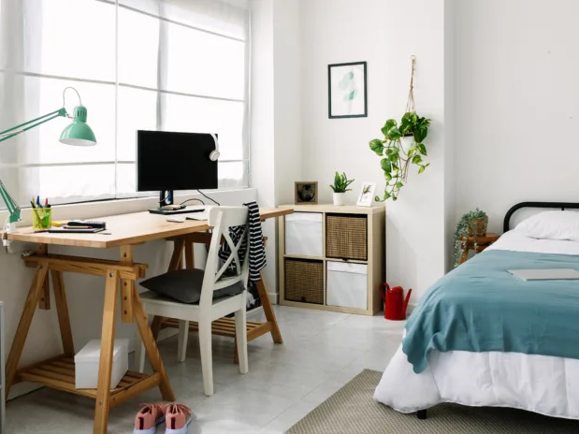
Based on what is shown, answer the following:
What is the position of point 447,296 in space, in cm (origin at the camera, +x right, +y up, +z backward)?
(67, -34, -266)

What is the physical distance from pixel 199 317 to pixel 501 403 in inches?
55.9

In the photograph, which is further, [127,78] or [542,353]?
[127,78]

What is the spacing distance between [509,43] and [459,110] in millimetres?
575

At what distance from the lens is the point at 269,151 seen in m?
4.88

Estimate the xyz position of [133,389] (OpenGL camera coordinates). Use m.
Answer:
(-0.69, -0.76, -2.78)

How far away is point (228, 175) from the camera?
4741 mm

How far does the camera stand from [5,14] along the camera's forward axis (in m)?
3.00

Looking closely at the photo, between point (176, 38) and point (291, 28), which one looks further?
point (291, 28)

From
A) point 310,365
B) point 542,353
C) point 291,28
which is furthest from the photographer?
point 291,28

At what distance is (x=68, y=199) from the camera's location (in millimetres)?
3393

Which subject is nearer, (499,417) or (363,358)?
(499,417)

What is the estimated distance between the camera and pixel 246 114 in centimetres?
492

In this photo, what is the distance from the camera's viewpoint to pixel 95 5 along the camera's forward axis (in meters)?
3.50

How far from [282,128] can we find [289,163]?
11.5 inches

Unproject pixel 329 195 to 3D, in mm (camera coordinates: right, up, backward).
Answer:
(330, 173, -5159)

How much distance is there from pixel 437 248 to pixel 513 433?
6.58 feet

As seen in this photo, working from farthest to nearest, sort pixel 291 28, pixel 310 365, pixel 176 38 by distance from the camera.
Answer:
pixel 291 28, pixel 176 38, pixel 310 365

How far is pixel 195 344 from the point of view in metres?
3.85

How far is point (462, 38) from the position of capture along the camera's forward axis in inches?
182

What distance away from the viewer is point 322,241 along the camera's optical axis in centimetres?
470

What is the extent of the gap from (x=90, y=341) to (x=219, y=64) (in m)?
2.38

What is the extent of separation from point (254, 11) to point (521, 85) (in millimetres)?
2068
